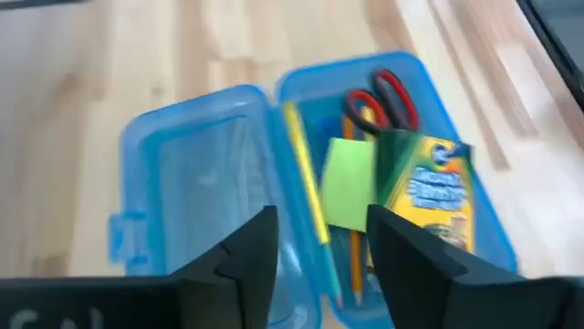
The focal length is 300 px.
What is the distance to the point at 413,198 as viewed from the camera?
0.665ft

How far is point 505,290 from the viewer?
4.5cm

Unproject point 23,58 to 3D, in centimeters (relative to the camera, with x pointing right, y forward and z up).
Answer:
(-28.9, 31.1, 11.5)

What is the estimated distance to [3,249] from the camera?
0.248 meters

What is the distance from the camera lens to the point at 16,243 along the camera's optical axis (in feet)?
0.818

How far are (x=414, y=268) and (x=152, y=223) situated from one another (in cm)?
23.6

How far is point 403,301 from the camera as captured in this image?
78mm

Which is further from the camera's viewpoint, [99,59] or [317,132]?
[99,59]

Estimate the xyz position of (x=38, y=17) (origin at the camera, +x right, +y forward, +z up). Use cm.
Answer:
(-28.8, 32.9, 16.8)

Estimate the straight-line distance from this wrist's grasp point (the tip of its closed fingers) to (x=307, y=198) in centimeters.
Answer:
13.5

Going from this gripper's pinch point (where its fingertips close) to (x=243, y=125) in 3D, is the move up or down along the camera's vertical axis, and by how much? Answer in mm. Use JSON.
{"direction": "up", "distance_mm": 59}

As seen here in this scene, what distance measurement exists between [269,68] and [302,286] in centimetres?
21.3

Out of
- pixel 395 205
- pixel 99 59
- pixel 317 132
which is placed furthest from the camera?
pixel 99 59

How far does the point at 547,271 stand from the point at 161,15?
0.450 m

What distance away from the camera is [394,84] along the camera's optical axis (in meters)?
0.286

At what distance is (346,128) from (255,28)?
155mm

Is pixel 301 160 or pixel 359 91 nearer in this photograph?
pixel 301 160

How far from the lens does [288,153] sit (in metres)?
0.259

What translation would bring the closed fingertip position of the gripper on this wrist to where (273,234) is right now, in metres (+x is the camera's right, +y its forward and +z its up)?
(-0.017, -0.022, -0.001)

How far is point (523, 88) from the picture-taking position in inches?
11.75

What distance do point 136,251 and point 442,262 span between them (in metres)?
0.247

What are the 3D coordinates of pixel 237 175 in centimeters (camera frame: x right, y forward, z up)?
(-5.2, 26.8, -0.7)

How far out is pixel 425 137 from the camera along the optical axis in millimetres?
211

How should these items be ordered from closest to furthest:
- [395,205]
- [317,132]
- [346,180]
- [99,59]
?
[395,205] → [346,180] → [317,132] → [99,59]

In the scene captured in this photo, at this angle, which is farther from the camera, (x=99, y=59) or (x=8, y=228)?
(x=99, y=59)

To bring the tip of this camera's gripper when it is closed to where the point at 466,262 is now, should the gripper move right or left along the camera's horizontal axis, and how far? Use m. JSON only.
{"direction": "right", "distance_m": 0.027}

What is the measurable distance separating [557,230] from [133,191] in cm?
36.8
